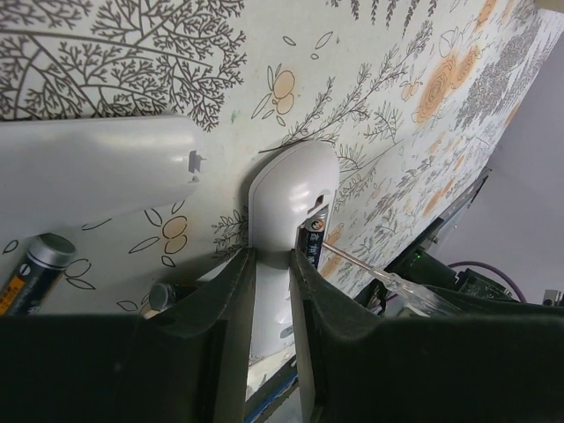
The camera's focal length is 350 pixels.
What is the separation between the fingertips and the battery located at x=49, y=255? 8.7 centimetres
